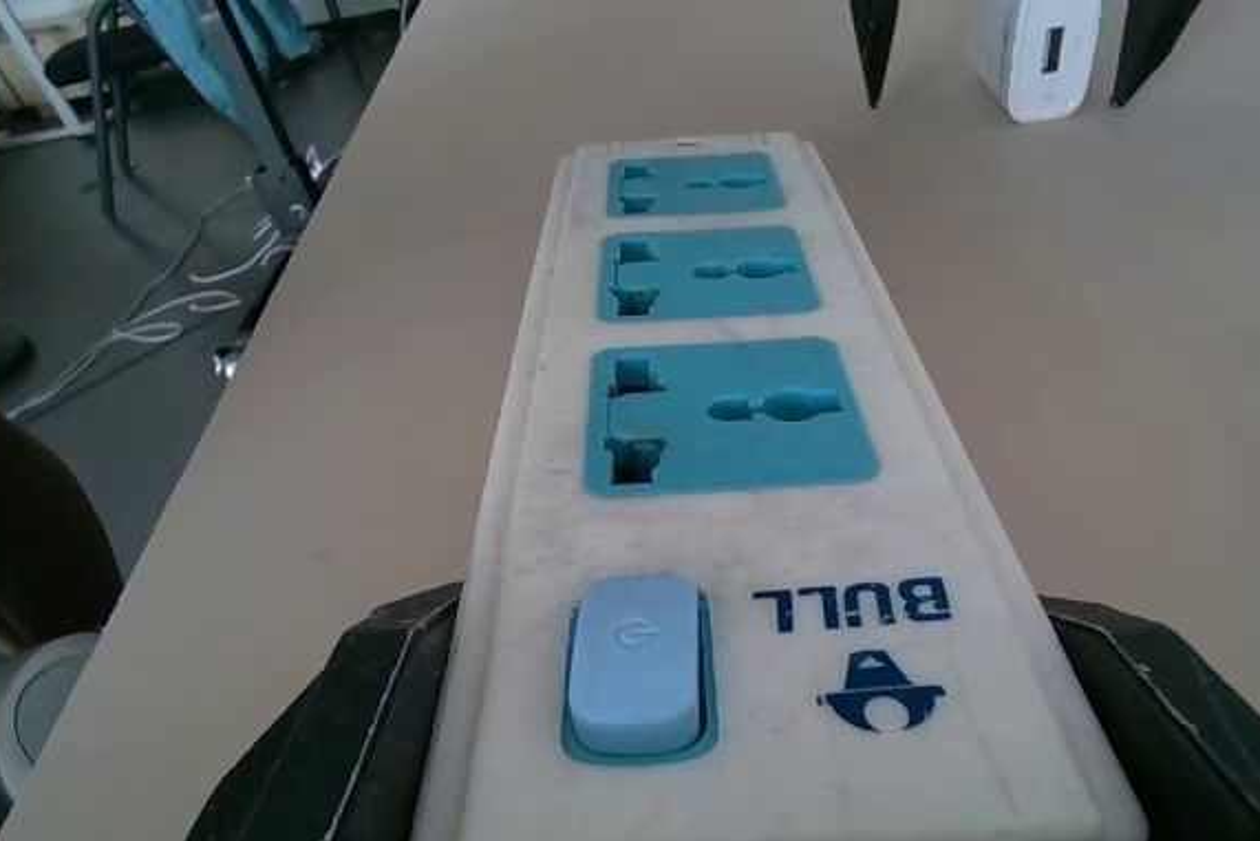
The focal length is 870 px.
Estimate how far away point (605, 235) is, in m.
0.153
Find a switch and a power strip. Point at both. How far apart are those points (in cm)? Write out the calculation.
Switch: at (636, 661), depth ~ 7.2 cm
Power strip: at (769, 729), depth ~ 7.1 cm
Gap across the image ~ 1.2 cm
Depth gap = 7.2 - 7.1 = 0.1 cm
Distance = sqrt(gap across the image**2 + depth gap**2) = sqrt(1.2**2 + 0.1**2) = 1.2 cm
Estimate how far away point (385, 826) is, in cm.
6.2
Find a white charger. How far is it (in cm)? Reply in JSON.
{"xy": [1033, 45], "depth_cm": 26.0}
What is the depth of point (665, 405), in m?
0.110
